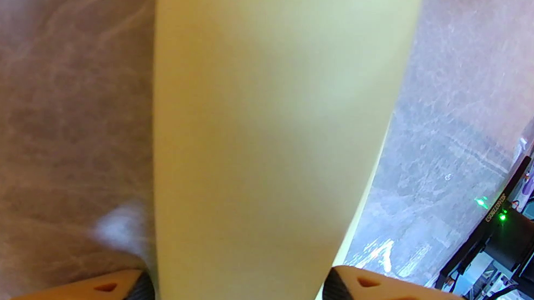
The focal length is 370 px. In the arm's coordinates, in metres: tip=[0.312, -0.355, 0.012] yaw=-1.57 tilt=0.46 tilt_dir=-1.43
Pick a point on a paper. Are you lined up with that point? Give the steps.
Paper: pixel (289, 50)
Where the gripper would land: (205, 266)
Offset right in the picture ≈ 0.002 m
Offset up in the picture ≈ 0.065 m
Picture right, in the arm's axes = (cos(yaw), sin(yaw)) = (cos(-1.57), sin(-1.57)) = (0.001, -1.000)
Picture up, in the arm's axes = (-sin(yaw), cos(yaw)) = (1.000, 0.001)
Move = offset right · picture right + offset up · picture up = 0.002 · (0.001, -1.000) + 0.065 · (1.000, 0.001) = (0.065, -0.002) m
New position = tip + move = (0.312, -0.355) + (0.065, -0.002) = (0.377, -0.357) m
Distance to move = √(0.065² + (-0.002)²) = 0.065 m
Lined up (within 0.02 m)? 0.065 ≥ 0.02, so no
